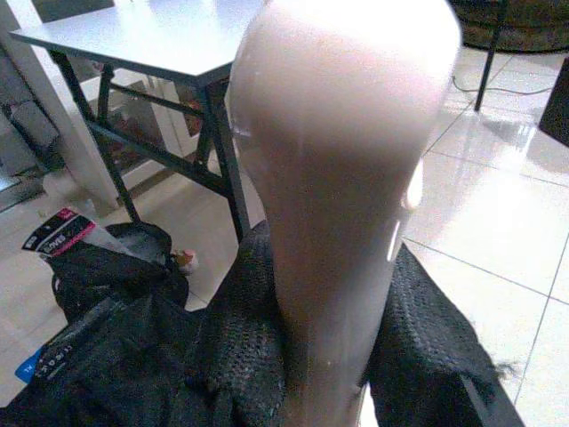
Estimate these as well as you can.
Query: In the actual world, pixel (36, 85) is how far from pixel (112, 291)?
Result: roughly 85.8 centimeters
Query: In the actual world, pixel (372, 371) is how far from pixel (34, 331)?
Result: roughly 121.6 centimeters
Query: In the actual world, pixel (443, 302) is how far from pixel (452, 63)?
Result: roughly 4.3 centimeters
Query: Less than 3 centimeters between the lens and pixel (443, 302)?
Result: no
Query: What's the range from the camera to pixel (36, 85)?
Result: I'd estimate 118.8 centimeters.
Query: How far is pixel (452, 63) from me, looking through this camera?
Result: The camera is 6.4 centimeters from pixel (452, 63).
